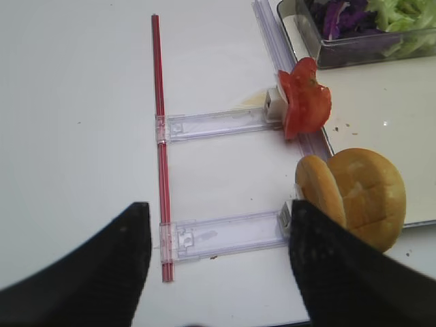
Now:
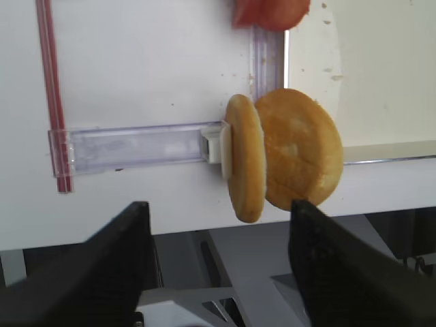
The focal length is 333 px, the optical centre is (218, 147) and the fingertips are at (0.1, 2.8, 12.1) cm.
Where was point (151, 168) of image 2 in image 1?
[240, 254]
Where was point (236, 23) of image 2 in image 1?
[287, 131]
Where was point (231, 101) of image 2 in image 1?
[299, 163]
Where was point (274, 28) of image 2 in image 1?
[313, 128]
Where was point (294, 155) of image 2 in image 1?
[360, 190]
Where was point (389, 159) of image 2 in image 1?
out of view
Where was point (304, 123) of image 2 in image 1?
[357, 161]
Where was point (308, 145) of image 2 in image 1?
[367, 173]
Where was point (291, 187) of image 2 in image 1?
[370, 220]
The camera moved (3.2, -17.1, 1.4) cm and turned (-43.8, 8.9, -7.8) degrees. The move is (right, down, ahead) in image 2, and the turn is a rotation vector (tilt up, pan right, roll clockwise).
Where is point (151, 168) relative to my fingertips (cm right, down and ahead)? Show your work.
Same point in image 1: (240, 254)
Lens distortion: small
Without the rotation = (240, 254) rotated by (43.8, -8.9, 7.8) degrees = (189, -17)
Shift in y = -17 − 168 = -185 px
Pixels from centre = -17 − 147 = -164 px
Depth = (focal length × move down − pixels from centre × move ahead) / shift = (333 × (-17.1) − (-164) × 1.4) / (-185) = (-5694.3 − (-229.6)) / (-185) = -5464.7 / (-185) = 29.5 cm
Right of the camera = (x − centre x) × depth / focal length = (151 − 218) × 29.5 / 333 = -5.9 cm
Down from the camera = (y − centre y) × depth / focal length = (168 − 147) × 29.5 / 333 = 1.9 cm
Offset = (right, down, depth) − fingertips = (-5.9, 1.9, 29.5) − (0.1, 2.8, 12.1) = (-6.0, -0.9, 17.4) cm
Between the fingers? no
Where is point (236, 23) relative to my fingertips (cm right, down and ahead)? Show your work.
Same point in image 1: (287, 131)
Lens distortion: small
Without the rotation = (287, 131) rotated by (43.8, -8.9, 7.8) degrees = (274, -186)
Shift in y = -186 − 23 = -209 px
Pixels from centre = -186 − 147 = -333 px
Depth = (focal length × move down − pixels from centre × move ahead) / shift = (333 × (-17.1) − (-333) × 1.4) / (-209) = (-5694.3 − (-466.2)) / (-209) = -5228.1 / (-209) = 25.0 cm
Right of the camera = (x − centre x) × depth / focal length = (236 − 218) × 25.0 / 333 = 1.4 cm
Down from the camera = (y − centre y) × depth / focal length = (23 − 147) × 25.0 / 333 = -9.3 cm
Offset = (right, down, depth) − fingertips = (1.4, -9.3, 25.0) − (0.1, 2.8, 12.1) = (1.3, -12.1, 12.9) cm
Between the fingers? no
